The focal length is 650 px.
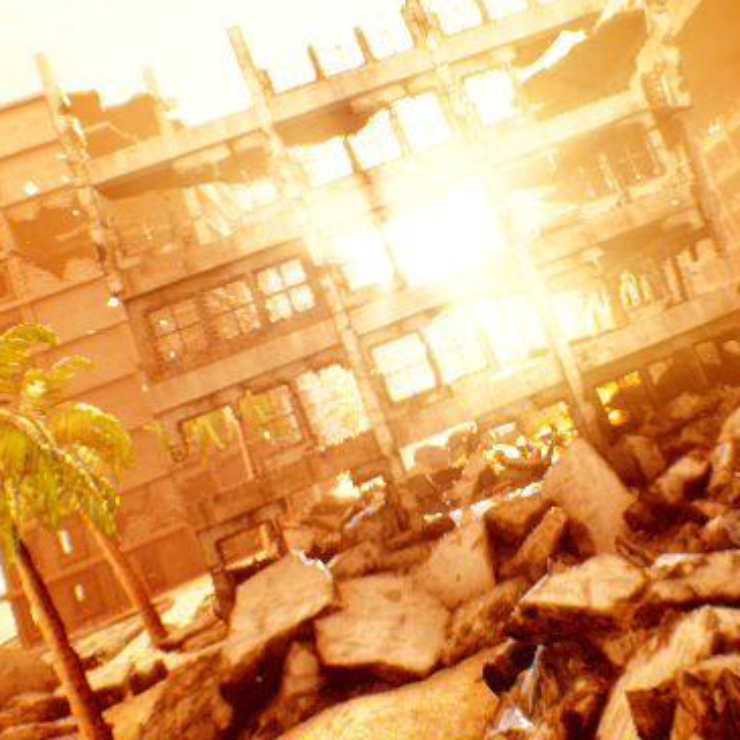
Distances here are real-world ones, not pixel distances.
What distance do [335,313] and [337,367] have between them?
5157 cm

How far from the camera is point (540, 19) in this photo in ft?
54.8

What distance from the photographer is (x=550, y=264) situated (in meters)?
16.6

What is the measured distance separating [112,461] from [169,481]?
26.7 m

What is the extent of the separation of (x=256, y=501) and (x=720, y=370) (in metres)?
13.3

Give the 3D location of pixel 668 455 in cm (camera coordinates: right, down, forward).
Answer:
(718, 197, 1523)

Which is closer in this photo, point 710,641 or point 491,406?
point 710,641

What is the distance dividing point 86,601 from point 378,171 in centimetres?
4009

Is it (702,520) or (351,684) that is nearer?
(702,520)

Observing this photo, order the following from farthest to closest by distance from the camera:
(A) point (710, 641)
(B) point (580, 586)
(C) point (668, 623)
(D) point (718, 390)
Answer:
(D) point (718, 390)
(B) point (580, 586)
(C) point (668, 623)
(A) point (710, 641)

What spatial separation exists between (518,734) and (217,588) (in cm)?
1015

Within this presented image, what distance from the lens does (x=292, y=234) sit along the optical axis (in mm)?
16997

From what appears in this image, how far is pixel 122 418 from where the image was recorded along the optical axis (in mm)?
40807

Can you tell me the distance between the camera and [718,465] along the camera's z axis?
1211 cm

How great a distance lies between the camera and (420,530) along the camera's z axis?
16451 mm

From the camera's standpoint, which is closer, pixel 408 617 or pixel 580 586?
pixel 580 586

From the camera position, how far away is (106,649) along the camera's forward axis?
26684 mm

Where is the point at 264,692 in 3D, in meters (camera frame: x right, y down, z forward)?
(-1.84, 5.87, 13.55)

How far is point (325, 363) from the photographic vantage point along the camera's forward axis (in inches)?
667

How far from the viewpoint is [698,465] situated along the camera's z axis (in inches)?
484

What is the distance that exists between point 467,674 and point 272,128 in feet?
44.3

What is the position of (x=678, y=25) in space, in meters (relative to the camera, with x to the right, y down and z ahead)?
(14.55, -16.27, 27.09)

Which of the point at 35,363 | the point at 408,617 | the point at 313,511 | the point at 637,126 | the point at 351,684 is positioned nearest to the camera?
the point at 351,684
